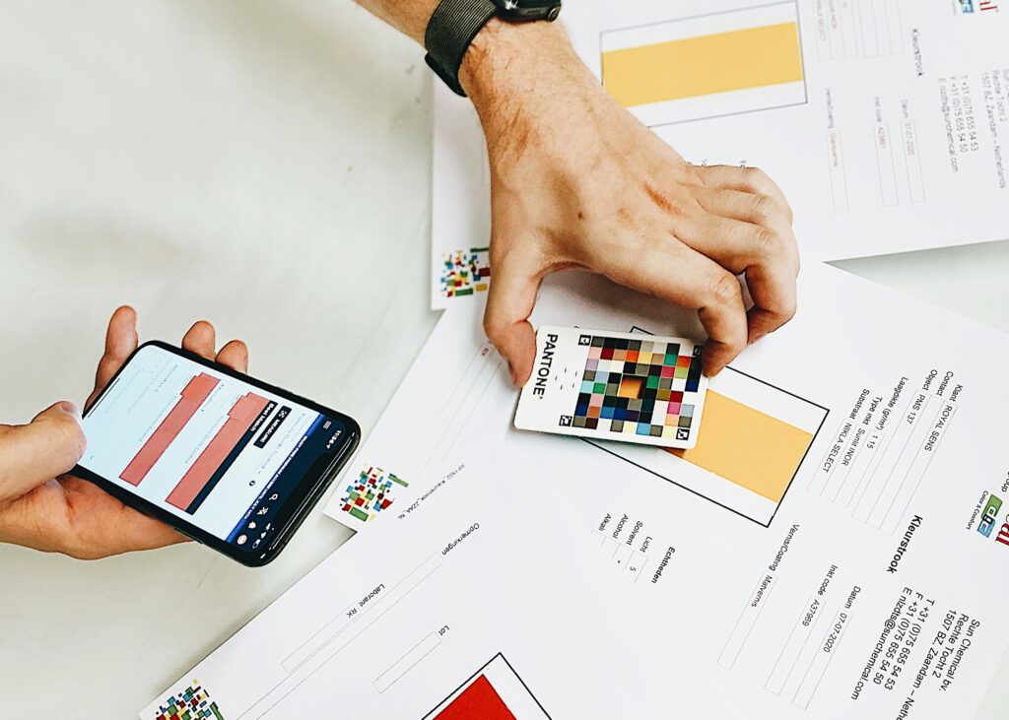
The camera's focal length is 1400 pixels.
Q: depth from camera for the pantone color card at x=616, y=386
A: around 0.669 m
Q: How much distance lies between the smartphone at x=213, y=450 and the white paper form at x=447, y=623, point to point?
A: around 0.134 m
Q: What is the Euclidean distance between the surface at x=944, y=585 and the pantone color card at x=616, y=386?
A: around 0.173 m
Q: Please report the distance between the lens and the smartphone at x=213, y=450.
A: around 0.646 m
